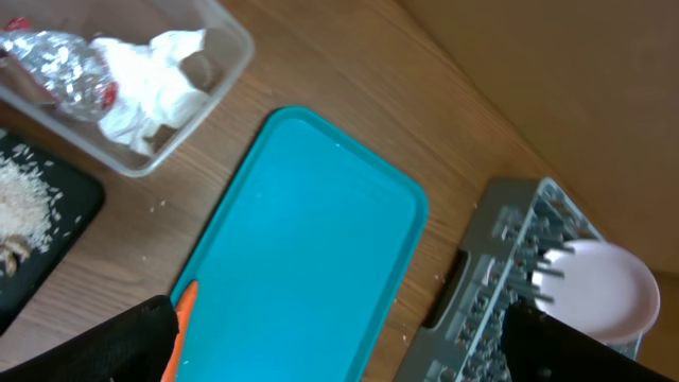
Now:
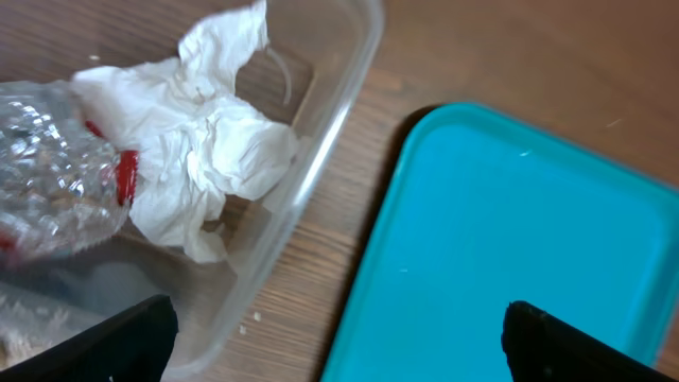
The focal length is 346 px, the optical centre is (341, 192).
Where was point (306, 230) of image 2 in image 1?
[204, 159]
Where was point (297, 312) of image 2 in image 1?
[189, 206]
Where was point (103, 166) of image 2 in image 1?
[104, 85]
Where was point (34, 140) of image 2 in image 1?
[73, 63]
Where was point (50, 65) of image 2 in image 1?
[67, 29]
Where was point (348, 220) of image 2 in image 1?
[230, 158]
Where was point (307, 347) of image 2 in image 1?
[191, 230]
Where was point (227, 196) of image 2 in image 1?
[161, 124]
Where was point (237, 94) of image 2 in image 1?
[179, 71]
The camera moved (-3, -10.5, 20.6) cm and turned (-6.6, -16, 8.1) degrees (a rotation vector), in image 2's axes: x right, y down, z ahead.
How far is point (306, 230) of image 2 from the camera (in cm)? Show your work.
Match in image 1: (204, 159)
Lens distortion: small
Without the rotation = (204, 159) rotated by (6.6, 16, -8.1) degrees = (300, 134)
Disparity in y = 134 - 230 = -96 px
Pixels from centre = 134 - 192 = -58 px
Depth = (focal length * move down - pixels from centre * move ahead) / disparity = (346 * (-10.5) - (-58) * 20.6) / (-96) = (-3633 - (-1194.8)) / (-96) = -2438.2 / (-96) = 25.4 cm
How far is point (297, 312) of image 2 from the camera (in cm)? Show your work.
Match in image 1: (189, 206)
Lens distortion: small
Without the rotation = (189, 206) rotated by (6.6, 16, -8.1) degrees = (294, 180)
Disparity in y = 180 - 312 = -132 px
Pixels from centre = 180 - 192 = -12 px
Depth = (focal length * move down - pixels from centre * move ahead) / disparity = (346 * (-10.5) - (-12) * 20.6) / (-132) = (-3633 - (-247.2)) / (-132) = -3385.8 / (-132) = 25.7 cm
